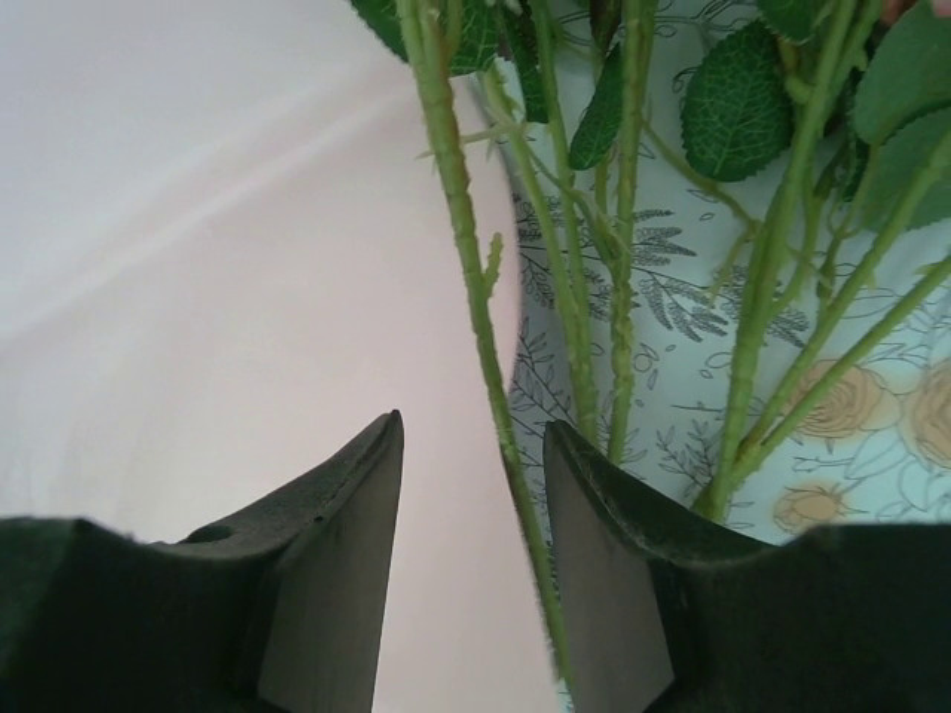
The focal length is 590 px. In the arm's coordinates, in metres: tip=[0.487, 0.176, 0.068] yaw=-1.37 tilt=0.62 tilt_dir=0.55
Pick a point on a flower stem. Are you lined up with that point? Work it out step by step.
Flower stem: pixel (424, 37)
Where the gripper would land if lowered straight down: (509, 369)
Gap right in the image ≈ -0.012 m
Gap up in the image ≈ 0.092 m
Image right, in the arm's axes = (cos(yaw), sin(yaw)) = (cos(-1.37), sin(-1.37)) = (0.199, -0.980)
Image up, in the arm's axes = (-sin(yaw), cos(yaw)) = (0.980, 0.199)
Move = gap right × image right + gap up × image up = -0.012 × (0.199, -0.980) + 0.092 × (0.980, 0.199) = (0.088, 0.030) m
New position = tip + move = (0.487, 0.176) + (0.088, 0.030) = (0.575, 0.206) m
Distance to move = √(0.088² + 0.030²) = 0.093 m
Lined up (within 0.02 m)? 0.093 ≥ 0.02, so no
